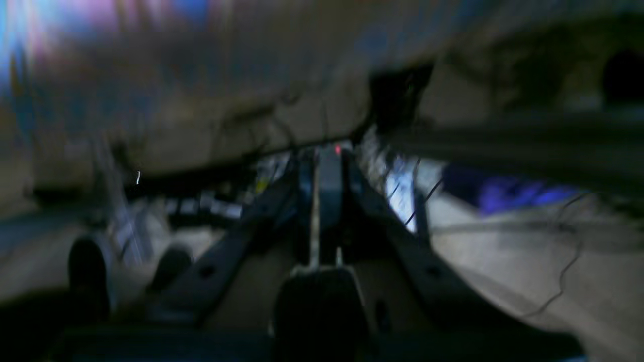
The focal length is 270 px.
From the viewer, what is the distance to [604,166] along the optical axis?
183 millimetres
